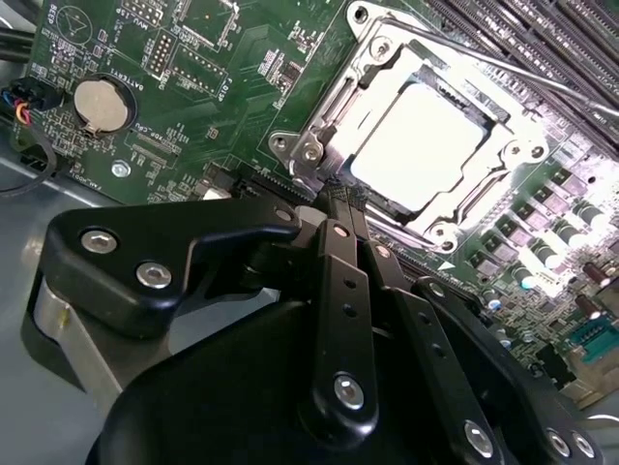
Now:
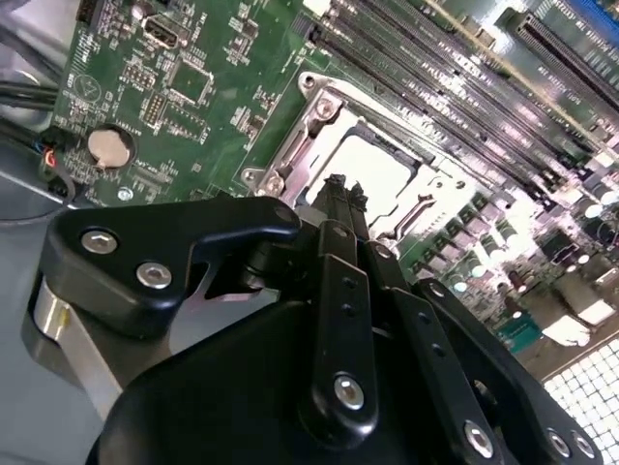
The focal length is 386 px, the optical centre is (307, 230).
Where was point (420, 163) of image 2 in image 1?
[494, 122]
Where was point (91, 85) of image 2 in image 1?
[79, 21]
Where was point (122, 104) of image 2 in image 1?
[119, 46]
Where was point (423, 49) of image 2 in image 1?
out of view
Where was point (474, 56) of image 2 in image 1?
out of view
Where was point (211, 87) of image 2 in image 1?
[235, 23]
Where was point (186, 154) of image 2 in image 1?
[199, 115]
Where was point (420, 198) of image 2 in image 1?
[489, 169]
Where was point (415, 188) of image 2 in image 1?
[485, 156]
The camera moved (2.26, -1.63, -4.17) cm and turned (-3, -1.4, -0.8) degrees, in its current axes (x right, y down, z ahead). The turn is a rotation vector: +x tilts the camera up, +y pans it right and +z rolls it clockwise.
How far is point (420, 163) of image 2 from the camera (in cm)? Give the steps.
In image 1: (494, 122)
Lens distortion: small
Corrected for the turn = (494, 122) rotated by (3, 1.4, 0.8) degrees = (511, 101)
Shift in x = 511 - 420 = 91 px
Pixels from centre = 511 - 307 = 204 px
Depth = (focal length * move right - pixels from centre * move ahead) / shift = (386 * 2.26 - 204 * (-4.17)) / 91 = (872.36 - (-850.68)) / 91 = 1723.04 / 91 = 18.9 cm
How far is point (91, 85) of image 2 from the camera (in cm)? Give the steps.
In image 1: (79, 21)
Lens distortion: small
Corrected for the turn = (79, 21) rotated by (3, 1.4, 0.8) degrees = (88, -6)
Shift in y = -6 - 85 = -91 px
Pixels from centre = -6 - 230 = -236 px
Depth = (focal length * move down - pixels from centre * move ahead) / shift = (386 * (-1.63) - (-236) * (-4.17)) / (-91) = (-629.18 - 984.12) / (-91) = -1613.3 / (-91) = 17.7 cm
